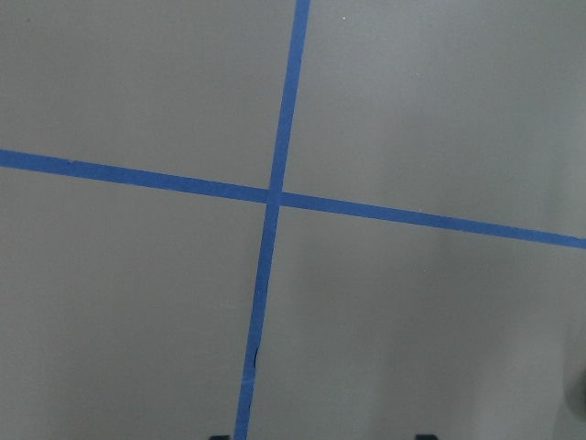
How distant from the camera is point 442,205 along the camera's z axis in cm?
35.3

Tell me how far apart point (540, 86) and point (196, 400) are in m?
0.385

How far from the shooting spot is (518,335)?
393 millimetres

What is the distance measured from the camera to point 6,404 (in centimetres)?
26.5

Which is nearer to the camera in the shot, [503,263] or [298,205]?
[298,205]

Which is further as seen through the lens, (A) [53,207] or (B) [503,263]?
(B) [503,263]

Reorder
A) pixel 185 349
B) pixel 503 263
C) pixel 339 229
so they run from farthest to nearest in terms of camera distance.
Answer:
1. pixel 503 263
2. pixel 339 229
3. pixel 185 349

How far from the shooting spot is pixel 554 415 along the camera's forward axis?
0.418 m

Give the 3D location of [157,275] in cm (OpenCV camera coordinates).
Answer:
(-9.2, 3.6, 28.7)

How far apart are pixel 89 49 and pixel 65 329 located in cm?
17.6

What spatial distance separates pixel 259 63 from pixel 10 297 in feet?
0.720

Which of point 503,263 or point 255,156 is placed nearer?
point 255,156

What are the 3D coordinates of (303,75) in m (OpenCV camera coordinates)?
(0.008, -0.105, 0.305)

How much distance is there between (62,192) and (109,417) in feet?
0.500

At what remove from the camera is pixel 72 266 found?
10.62 inches

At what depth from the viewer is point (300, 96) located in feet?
1.004

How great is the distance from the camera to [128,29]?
0.875 feet

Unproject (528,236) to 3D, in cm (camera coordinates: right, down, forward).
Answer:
(21.4, 1.3, 38.6)

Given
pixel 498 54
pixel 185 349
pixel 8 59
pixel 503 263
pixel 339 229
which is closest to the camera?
pixel 8 59

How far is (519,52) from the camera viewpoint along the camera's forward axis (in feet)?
1.190

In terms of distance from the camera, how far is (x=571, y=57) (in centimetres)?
38.1

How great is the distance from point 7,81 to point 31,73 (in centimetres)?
1.4

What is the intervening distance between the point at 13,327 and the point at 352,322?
0.764ft
